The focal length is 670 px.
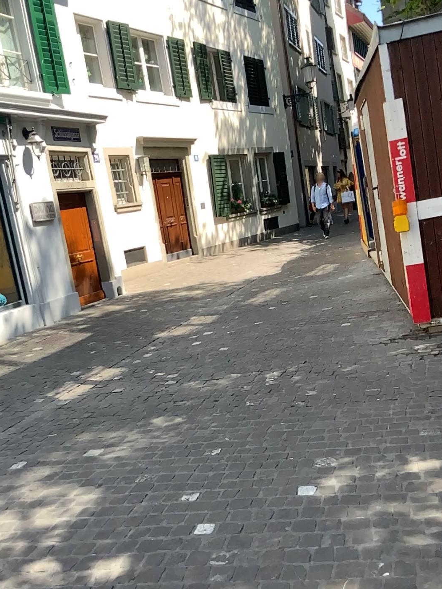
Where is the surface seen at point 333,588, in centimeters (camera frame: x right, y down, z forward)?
(39, 102, 227)

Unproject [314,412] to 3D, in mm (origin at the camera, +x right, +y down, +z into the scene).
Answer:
(586, 739, 4142)

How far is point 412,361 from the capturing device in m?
4.80

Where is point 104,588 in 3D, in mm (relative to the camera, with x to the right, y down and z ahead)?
(-455, 1145, 2552)

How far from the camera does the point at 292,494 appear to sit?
306 cm

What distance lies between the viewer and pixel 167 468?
3667 millimetres

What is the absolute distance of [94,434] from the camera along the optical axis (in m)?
4.51

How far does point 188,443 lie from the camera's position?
4.01m

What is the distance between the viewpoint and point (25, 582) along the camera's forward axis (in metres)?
2.72

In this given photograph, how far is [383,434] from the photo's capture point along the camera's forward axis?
356cm

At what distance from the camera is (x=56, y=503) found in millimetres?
3467

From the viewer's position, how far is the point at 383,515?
2692mm
